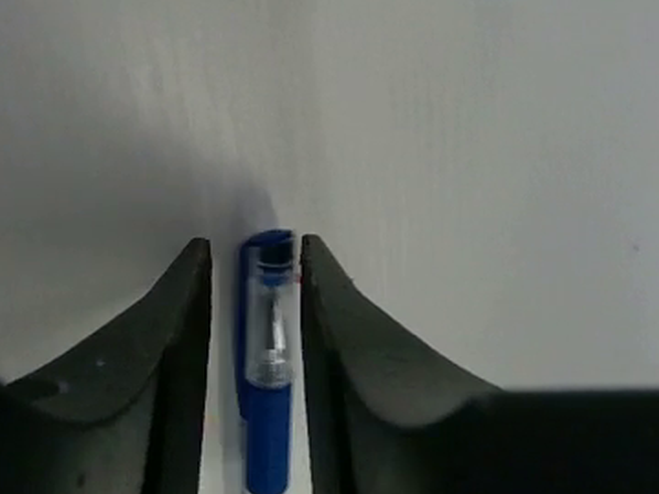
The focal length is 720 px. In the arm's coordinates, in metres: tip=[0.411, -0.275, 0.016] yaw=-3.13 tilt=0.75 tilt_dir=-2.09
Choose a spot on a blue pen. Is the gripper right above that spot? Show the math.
Blue pen: pixel (268, 361)
Going straight down, the gripper lands at: (251, 251)
Offset right in the image ≈ 0.001 m
Offset up in the image ≈ -0.023 m
Image right, in the arm's axes = (cos(yaw), sin(yaw)) = (cos(-3.13), sin(-3.13)) = (-1.000, -0.012)
Image up, in the arm's axes = (-sin(yaw), cos(yaw)) = (0.012, -1.000)
Move = offset right × image right + offset up × image up = 0.001 × (-1.000, -0.012) + (-0.023) × (0.012, -1.000) = (-0.001, 0.023) m
New position = tip + move = (0.411, -0.275) + (-0.001, 0.023) = (0.410, -0.252) m
Length of the move = √((-0.001)² + 0.023²) = 0.023 m
Lined up (within 0.02 m)? 0.023 ≥ 0.02, so no
